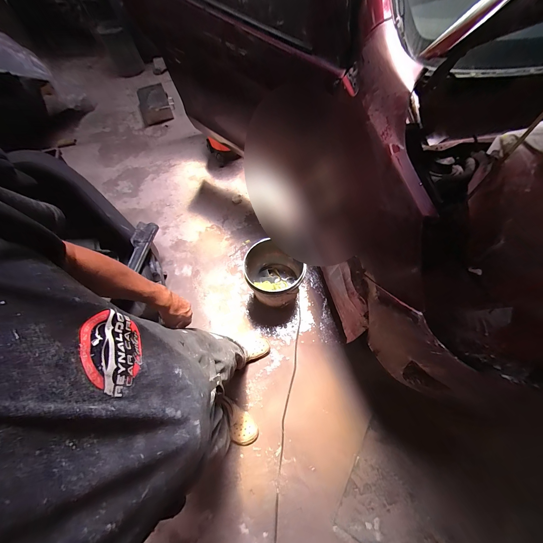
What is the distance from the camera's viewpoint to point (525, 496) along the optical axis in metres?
1.149

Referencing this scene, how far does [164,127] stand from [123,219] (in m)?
1.318

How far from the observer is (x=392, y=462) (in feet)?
3.611

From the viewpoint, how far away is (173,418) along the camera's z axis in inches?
11.83

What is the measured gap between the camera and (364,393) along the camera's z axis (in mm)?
1229

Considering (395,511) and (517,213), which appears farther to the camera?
(395,511)

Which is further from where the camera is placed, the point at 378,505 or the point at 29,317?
the point at 378,505

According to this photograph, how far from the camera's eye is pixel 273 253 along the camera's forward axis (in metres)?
1.372

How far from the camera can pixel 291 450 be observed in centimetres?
114.8

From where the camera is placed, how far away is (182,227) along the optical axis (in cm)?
170.9

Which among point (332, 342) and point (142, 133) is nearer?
point (332, 342)

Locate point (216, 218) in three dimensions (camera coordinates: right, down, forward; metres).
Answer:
(-0.371, -0.359, 1.728)

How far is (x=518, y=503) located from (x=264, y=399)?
1.218 meters

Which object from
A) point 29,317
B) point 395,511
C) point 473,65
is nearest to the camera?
point 29,317

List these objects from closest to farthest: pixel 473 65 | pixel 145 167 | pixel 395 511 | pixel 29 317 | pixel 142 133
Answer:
pixel 29 317 → pixel 473 65 → pixel 395 511 → pixel 145 167 → pixel 142 133

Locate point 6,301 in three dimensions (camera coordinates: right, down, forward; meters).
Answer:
(-0.182, 0.021, 0.175)

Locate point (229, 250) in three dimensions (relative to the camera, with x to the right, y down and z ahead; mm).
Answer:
(-266, -135, 1620)

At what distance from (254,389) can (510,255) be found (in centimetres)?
112.4

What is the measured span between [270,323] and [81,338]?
1.236 metres

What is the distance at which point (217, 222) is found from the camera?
1722mm

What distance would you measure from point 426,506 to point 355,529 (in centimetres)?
30.8

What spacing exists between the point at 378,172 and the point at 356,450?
3.792 feet

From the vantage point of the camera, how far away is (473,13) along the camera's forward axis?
0.481 m
